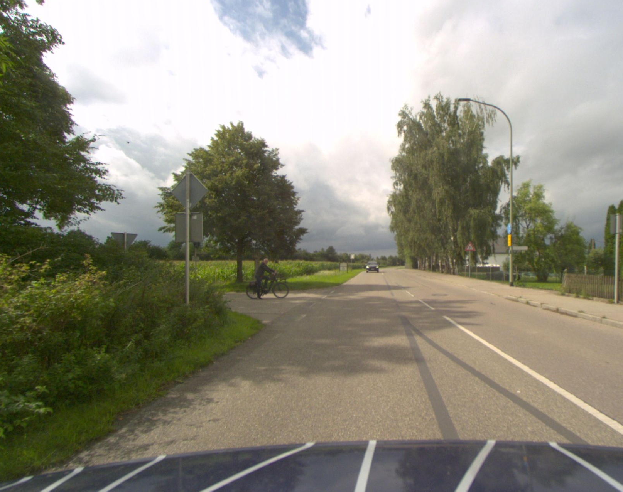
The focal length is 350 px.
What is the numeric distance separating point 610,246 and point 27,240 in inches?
1367

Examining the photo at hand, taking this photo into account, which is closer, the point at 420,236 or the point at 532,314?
the point at 532,314

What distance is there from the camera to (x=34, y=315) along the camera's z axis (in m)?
4.33

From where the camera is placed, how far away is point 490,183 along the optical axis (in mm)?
30075

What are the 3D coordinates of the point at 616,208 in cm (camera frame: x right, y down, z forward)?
(2516, -318, 2520)

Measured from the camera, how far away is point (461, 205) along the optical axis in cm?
3393

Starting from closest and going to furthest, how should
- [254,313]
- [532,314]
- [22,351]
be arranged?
[22,351] < [532,314] < [254,313]

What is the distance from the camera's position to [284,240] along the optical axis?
909 inches

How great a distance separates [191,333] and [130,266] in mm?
4869

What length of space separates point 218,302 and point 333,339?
10.0ft

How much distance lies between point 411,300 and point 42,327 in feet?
41.3

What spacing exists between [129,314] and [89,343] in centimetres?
82

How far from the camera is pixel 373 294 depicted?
18194 mm

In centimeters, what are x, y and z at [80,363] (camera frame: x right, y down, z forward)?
(-276, 147, 483)

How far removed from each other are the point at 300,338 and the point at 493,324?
505cm

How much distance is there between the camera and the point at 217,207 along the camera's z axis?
2059 centimetres

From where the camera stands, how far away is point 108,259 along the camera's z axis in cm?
1144

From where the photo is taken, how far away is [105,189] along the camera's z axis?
11.3 meters

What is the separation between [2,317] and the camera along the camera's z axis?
3.85 m

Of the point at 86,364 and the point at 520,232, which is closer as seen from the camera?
the point at 86,364

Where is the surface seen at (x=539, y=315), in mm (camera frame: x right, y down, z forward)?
(6777, 2039, 9320)

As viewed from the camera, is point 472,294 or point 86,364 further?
point 472,294

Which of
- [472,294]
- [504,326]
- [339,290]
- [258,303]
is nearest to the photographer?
[504,326]
